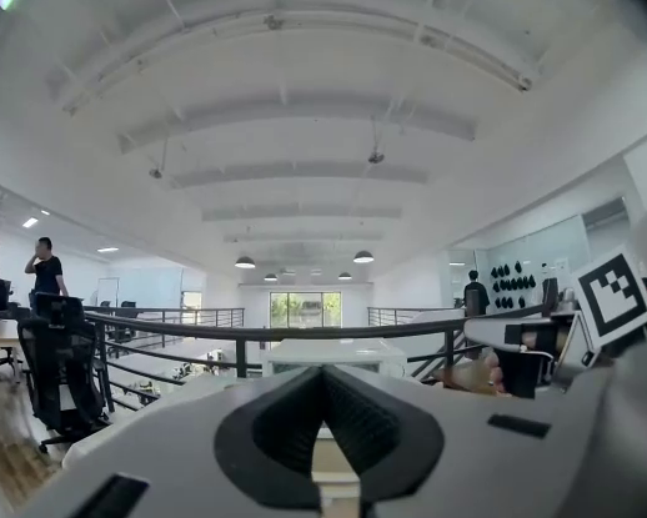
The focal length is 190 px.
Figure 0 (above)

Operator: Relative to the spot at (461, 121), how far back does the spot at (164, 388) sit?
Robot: 0.47 m
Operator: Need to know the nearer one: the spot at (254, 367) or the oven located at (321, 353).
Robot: the oven located at (321, 353)
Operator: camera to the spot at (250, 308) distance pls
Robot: 5.93 m
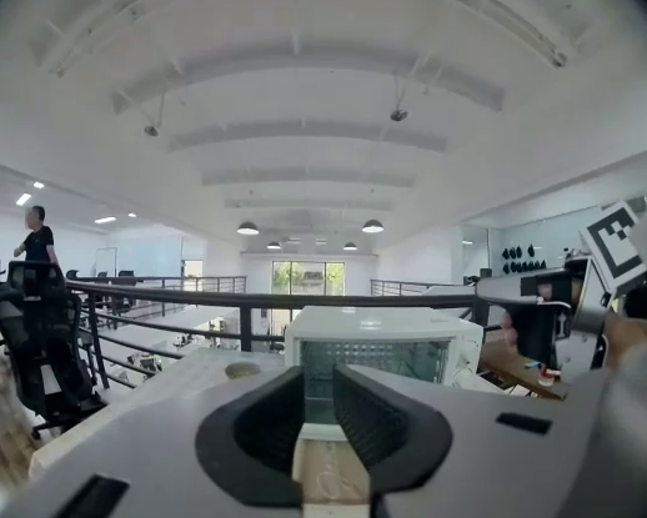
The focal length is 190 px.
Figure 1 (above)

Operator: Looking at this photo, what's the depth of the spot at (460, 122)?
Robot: 2.40 m
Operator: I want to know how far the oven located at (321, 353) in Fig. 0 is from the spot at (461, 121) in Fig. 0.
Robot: 3.49 m
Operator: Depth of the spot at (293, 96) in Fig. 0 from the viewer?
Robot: 1.99 m
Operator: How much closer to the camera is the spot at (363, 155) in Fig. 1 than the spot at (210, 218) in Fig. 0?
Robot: 0.93 m
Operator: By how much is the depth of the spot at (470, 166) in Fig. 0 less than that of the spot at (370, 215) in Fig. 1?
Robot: 3.32 m
